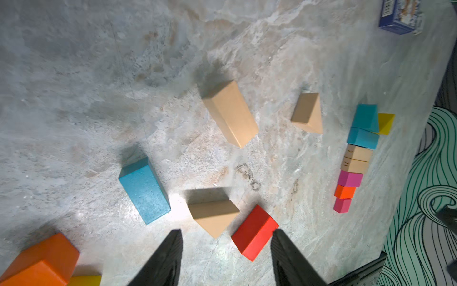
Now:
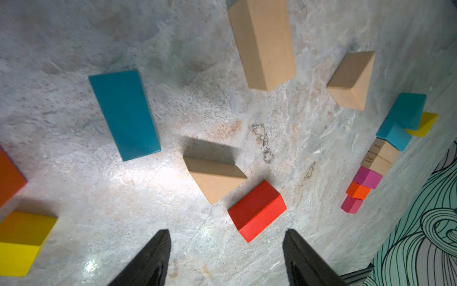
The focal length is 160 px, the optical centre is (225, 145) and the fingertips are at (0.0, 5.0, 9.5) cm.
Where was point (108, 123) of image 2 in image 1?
[130, 197]
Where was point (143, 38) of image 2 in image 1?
[147, 135]
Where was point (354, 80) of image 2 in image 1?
[308, 117]
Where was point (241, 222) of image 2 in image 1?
[243, 245]
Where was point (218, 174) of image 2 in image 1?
[215, 215]
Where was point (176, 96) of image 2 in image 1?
[176, 164]
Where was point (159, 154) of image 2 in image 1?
[169, 210]
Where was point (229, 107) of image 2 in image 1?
[216, 160]
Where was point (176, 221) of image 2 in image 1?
[190, 255]
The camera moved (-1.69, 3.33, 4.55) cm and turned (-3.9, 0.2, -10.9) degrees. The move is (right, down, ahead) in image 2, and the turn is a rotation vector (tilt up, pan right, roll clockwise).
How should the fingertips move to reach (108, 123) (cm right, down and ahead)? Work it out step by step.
Same point in image 1: (130, 197)
Lens distortion: small, but non-square pixels can throw off triangulation
Estimated depth ~ 9.4 cm
Right of the camera = (x - centre x) * depth / focal length = (108 - 225) * 9.4 / 160 = -6.9 cm
Down from the camera = (y - centre y) * depth / focal length = (123 - 145) * 9.4 / 160 = -1.3 cm
Offset = (right, down, depth) - fingertips = (-6.9, -1.3, 9.4) - (0.0, 5.0, 9.5) = (-6.9, -6.3, -0.1) cm
Between the fingers? no
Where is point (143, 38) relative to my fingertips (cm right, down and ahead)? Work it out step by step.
Same point in image 1: (147, 135)
Lens distortion: small
With the camera's turn undone = (147, 135) rotated by (3.9, -0.2, 10.9) degrees = (150, 109)
Disparity in y = 109 - 38 = 71 px
Pixels from centre = 109 - 145 = -36 px
Depth = (focal length * move down - pixels from centre * move ahead) / disparity = (160 * 3.33 - (-36) * 4.55) / 71 = (532.8 - (-163.8)) / 71 = 696.6 / 71 = 9.8 cm
Right of the camera ~ -5.0 cm
Down from the camera ~ -6.2 cm
Offset = (right, down, depth) - fingertips = (-5.0, -6.2, 9.8) - (0.0, 5.0, 9.5) = (-5.0, -11.2, 0.3) cm
Between the fingers? no
